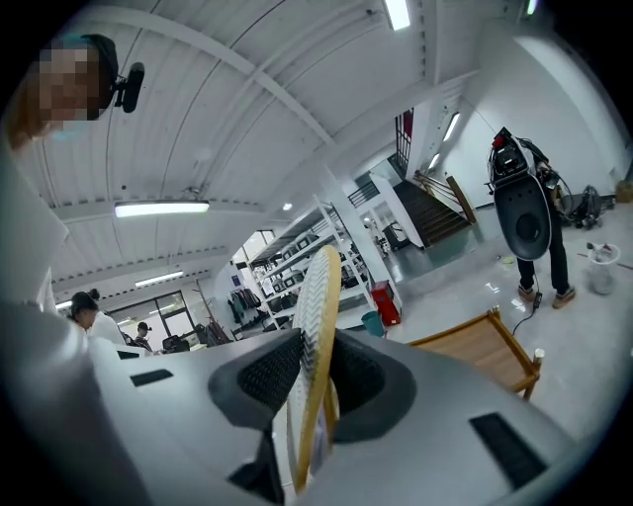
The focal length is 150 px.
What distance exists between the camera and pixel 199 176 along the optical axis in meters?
1.539

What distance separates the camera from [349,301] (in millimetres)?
2791

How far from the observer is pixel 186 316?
3.851 meters

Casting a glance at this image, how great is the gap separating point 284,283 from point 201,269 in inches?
147.45

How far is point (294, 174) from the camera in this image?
8.150 ft

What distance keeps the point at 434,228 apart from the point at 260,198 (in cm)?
424.5

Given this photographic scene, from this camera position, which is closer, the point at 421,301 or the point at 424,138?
the point at 421,301

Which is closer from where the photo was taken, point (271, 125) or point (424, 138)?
point (271, 125)

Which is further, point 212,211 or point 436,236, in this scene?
point 436,236

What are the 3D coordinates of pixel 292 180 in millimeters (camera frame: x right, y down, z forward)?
(-418, -1395, 2533)

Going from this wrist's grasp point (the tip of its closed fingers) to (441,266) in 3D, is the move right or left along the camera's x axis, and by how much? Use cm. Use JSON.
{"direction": "right", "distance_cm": 181.6}

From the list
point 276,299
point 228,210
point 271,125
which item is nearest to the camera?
point 271,125

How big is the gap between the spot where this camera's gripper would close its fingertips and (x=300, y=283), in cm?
222.7

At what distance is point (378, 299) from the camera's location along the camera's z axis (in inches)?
67.45

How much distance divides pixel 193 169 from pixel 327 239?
201.7 centimetres

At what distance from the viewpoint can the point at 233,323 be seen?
4717mm

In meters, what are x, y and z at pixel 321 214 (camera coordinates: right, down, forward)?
(0.104, -0.662, 2.301)

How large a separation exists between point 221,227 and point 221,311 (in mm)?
3213

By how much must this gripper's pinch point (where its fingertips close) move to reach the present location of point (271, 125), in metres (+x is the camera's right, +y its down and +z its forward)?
(-0.520, -1.647, 1.317)

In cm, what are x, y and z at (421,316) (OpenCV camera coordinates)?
(125.8, 70.6, 148.6)

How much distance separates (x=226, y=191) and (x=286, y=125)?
4.453 feet

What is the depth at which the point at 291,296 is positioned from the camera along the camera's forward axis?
2.855m

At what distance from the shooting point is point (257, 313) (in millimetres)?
5567

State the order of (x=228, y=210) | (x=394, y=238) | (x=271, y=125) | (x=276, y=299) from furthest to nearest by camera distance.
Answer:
1. (x=394, y=238)
2. (x=276, y=299)
3. (x=228, y=210)
4. (x=271, y=125)

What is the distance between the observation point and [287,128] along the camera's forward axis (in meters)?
1.585

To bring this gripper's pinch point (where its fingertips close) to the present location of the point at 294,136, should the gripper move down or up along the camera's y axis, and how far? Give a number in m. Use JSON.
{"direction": "up", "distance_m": 1.743}

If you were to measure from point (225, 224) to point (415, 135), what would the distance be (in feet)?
16.759
